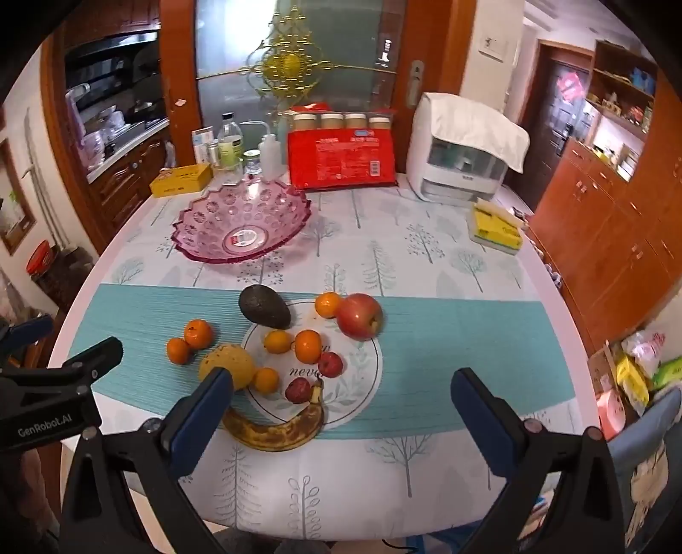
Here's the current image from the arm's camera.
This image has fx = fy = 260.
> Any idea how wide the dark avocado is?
5.3 cm
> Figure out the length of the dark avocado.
7.7 cm
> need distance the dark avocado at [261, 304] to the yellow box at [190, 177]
52.0 cm
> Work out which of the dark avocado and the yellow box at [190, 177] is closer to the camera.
the dark avocado
